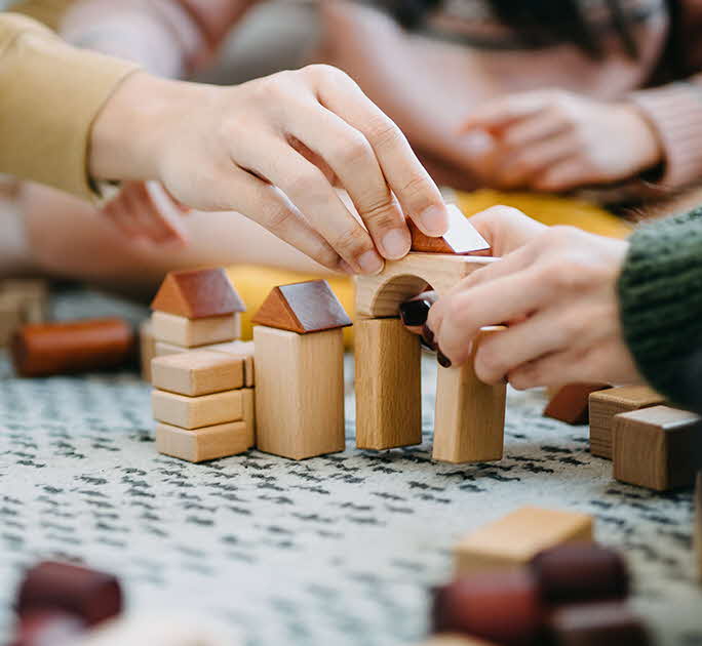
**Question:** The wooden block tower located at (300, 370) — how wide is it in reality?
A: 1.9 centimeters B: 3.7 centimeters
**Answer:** B: 3.7 centimeters

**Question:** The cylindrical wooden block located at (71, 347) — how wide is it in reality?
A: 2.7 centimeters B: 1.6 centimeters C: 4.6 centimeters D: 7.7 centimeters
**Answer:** A: 2.7 centimeters

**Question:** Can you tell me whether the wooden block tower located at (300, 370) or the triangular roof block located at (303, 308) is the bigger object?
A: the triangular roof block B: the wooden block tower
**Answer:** B: the wooden block tower

